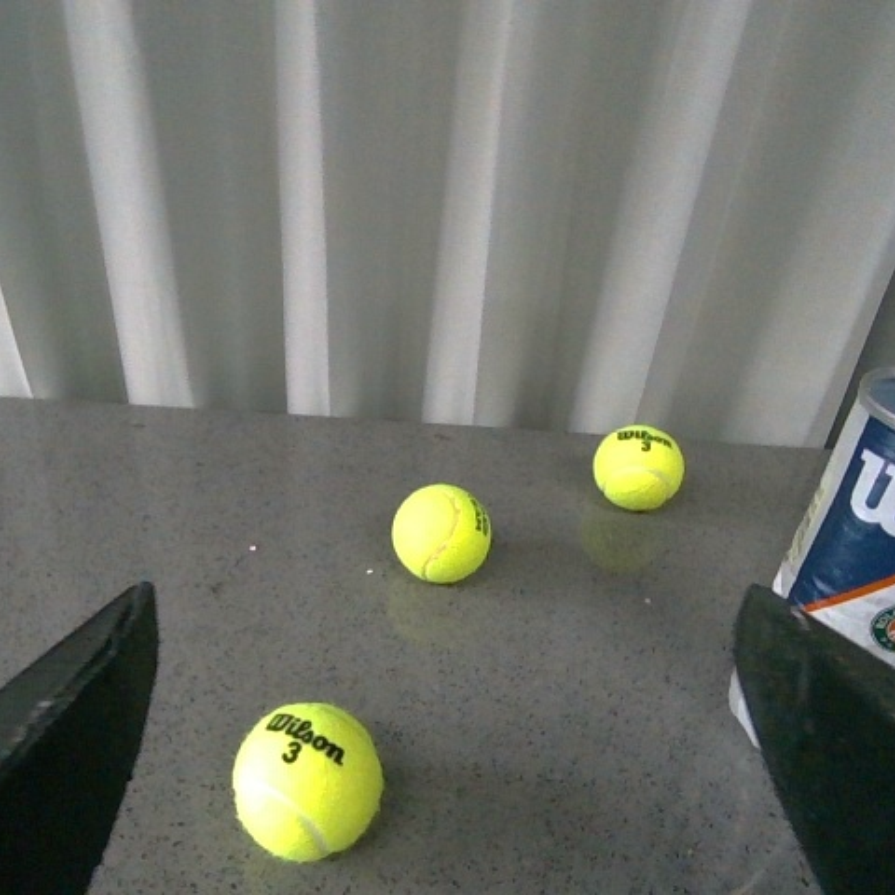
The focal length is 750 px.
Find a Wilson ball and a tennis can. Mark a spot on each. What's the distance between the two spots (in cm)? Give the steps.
Wilson ball: pixel (308, 780), depth ~ 31.3 cm
Tennis can: pixel (886, 541), depth ~ 31.4 cm
Difference across the image ~ 26.5 cm
Depth difference = 31.4 - 31.3 = 0.1 cm
Distance = sqrt(difference across the image**2 + depth difference**2) = sqrt(26.5**2 + 0.1**2) = 26.5 cm
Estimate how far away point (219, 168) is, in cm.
61.1
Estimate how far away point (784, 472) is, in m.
0.672
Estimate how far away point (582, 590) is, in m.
0.512
